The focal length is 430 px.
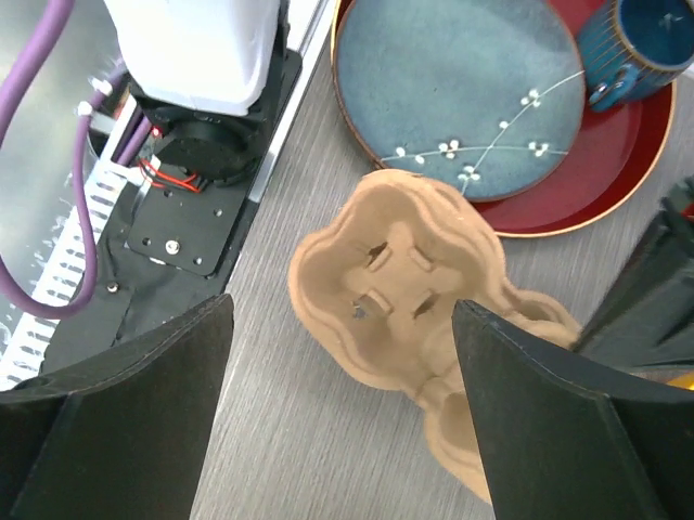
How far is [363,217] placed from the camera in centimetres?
24.5

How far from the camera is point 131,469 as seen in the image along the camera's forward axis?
0.082 meters

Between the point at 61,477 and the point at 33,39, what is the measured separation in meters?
0.162

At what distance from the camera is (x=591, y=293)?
363mm

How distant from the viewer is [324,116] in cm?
35.6

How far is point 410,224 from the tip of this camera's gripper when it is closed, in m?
0.116

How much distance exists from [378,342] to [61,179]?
10.75 inches

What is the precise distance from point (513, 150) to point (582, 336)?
196 mm

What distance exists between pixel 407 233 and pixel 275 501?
8.79 inches

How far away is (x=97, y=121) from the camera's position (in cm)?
33.0

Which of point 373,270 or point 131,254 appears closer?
point 373,270

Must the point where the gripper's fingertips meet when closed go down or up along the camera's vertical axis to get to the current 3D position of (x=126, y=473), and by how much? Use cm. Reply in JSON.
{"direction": "down", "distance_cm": 2.3}

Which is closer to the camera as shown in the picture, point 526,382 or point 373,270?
point 526,382

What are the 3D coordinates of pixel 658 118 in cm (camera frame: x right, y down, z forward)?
(27.2, -12.4, 36.8)

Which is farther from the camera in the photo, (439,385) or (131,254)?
(131,254)

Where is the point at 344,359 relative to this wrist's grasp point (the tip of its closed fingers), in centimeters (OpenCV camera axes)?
(0.0, 3.7, 8.5)

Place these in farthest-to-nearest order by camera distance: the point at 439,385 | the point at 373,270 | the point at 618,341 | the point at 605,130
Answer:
the point at 605,130 > the point at 373,270 > the point at 439,385 > the point at 618,341

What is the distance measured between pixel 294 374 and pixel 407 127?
216mm

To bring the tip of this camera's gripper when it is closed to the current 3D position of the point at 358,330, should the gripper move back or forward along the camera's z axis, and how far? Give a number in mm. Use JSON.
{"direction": "forward", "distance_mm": 94}

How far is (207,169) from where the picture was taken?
263 millimetres

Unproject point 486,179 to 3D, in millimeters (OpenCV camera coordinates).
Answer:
(109, -64, 337)

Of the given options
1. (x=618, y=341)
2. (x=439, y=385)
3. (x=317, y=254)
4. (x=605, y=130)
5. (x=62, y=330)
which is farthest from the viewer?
(x=605, y=130)

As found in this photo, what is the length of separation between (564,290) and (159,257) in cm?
33.0

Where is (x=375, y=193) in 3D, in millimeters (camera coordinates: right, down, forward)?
(15, -37, 235)

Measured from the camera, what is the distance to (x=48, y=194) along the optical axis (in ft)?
1.050

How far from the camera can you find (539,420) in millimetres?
84

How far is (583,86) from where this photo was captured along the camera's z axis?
352 millimetres
